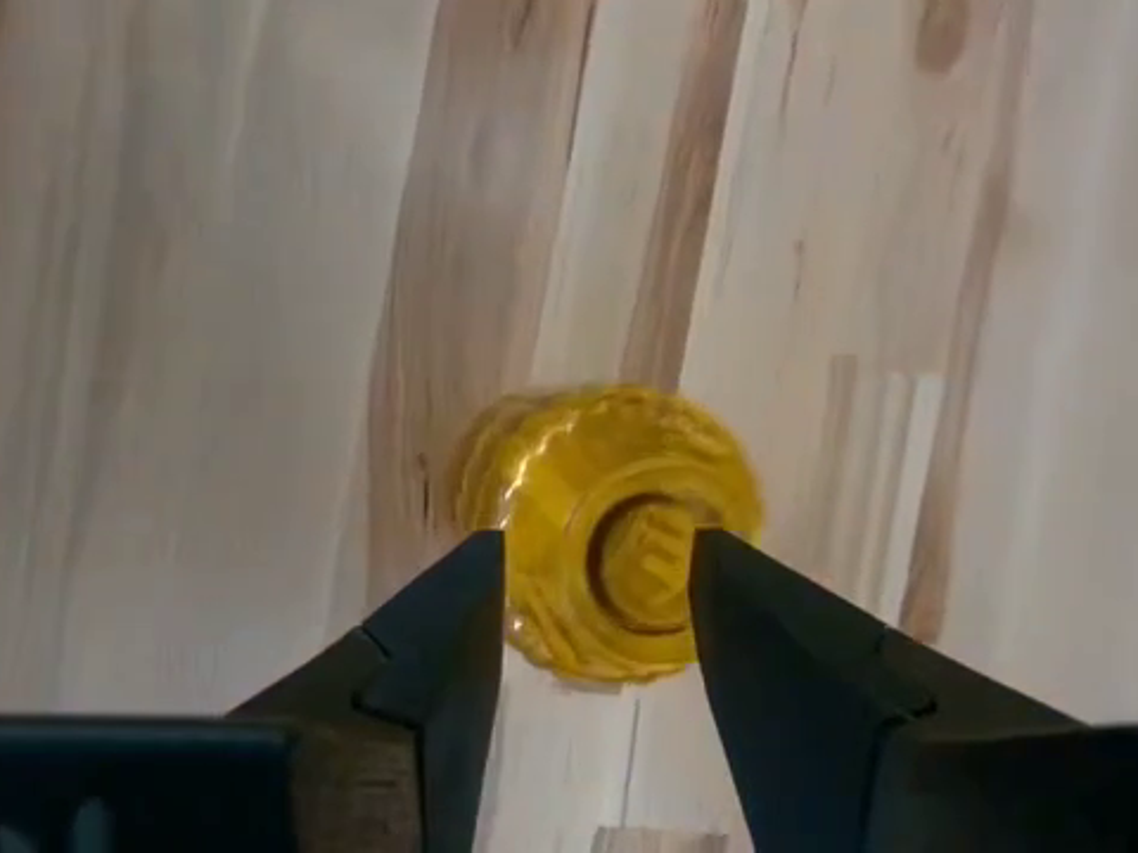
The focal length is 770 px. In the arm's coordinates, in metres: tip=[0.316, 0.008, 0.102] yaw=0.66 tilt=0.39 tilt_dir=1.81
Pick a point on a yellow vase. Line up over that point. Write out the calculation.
Yellow vase: pixel (598, 470)
Going straight down, the gripper lands at: (579, 547)
Offset right in the picture ≈ 0.003 m
Offset up in the picture ≈ 0.013 m
Picture right, in the arm's axes = (cos(yaw), sin(yaw)) = (cos(0.66), sin(0.66)) = (0.790, 0.613)
Picture up, in the arm's axes = (-sin(yaw), cos(yaw)) = (-0.613, 0.790)
Move = offset right × picture right + offset up × picture up = 0.003 × (0.790, 0.613) + 0.013 × (-0.613, 0.790) = (-0.006, 0.012) m
Target = tip + move = (0.316, 0.008) + (-0.006, 0.012) = (0.310, 0.020) m
Distance to move = √((-0.006)² + 0.012²) = 0.013 m
Lined up to begin with (within 0.02 m)? 0.013 < 0.02, so yes
